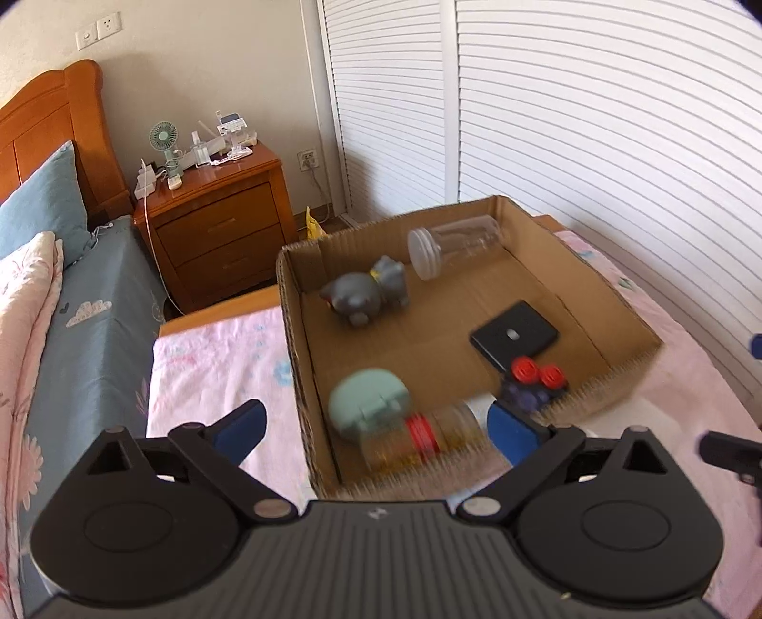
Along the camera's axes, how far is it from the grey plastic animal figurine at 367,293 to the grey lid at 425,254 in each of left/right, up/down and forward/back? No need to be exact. right: 55 millimeters, up: 41 millimeters, forward: 39 millimeters
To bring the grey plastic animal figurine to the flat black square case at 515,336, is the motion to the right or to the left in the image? right
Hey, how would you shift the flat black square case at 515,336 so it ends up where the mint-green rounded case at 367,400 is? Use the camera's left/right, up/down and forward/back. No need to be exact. left: 122 millimeters, down: 43 millimeters, back: 38 millimeters
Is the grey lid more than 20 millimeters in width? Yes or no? yes
